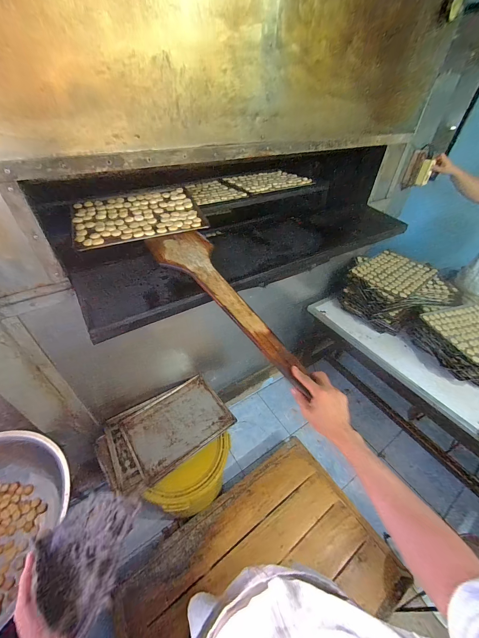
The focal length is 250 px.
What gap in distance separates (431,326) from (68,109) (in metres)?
1.560

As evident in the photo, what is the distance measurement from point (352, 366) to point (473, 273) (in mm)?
948

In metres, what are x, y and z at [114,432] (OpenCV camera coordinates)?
(-0.586, 0.530, 1.178)

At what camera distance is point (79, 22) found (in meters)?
0.492

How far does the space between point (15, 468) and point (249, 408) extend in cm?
128.9

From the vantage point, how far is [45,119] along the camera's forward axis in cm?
54.6

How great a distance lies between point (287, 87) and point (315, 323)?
1.414 m

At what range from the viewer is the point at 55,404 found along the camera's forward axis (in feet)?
3.272

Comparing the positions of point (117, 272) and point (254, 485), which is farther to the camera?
point (254, 485)

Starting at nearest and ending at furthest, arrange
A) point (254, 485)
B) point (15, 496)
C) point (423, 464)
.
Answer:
point (15, 496) < point (254, 485) < point (423, 464)

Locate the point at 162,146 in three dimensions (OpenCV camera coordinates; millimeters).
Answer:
(-209, -470, 682)

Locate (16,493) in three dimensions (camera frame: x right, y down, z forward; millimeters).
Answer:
(-903, 707, 1019)

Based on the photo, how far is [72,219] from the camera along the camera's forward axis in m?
0.893

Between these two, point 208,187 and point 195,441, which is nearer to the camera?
point 195,441

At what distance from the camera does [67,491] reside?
90.1cm

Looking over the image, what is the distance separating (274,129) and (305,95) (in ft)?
0.485

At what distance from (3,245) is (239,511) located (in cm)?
143.1

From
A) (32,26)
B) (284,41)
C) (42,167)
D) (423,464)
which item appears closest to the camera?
(32,26)

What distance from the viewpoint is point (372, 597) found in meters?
1.097

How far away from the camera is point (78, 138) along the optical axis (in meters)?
0.588

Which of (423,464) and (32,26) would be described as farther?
(423,464)

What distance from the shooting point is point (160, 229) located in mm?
878

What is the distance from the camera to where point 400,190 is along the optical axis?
138.8cm
